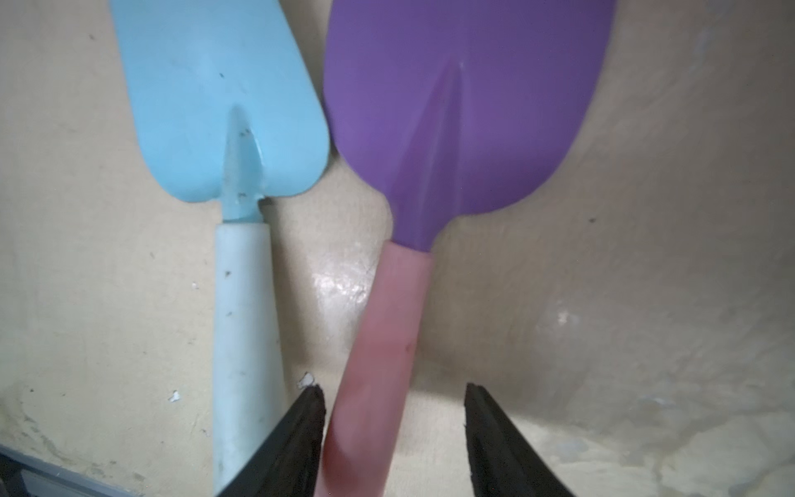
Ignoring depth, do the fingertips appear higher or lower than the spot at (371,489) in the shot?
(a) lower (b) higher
(b) higher
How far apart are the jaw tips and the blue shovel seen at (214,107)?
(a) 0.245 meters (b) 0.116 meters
(b) 0.116 meters
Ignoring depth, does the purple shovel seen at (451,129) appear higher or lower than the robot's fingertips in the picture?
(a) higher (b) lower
(a) higher
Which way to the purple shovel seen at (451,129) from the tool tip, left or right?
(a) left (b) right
(b) right
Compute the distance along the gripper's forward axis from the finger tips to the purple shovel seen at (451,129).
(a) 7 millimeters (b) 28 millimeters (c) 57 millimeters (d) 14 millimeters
(b) 28 millimeters
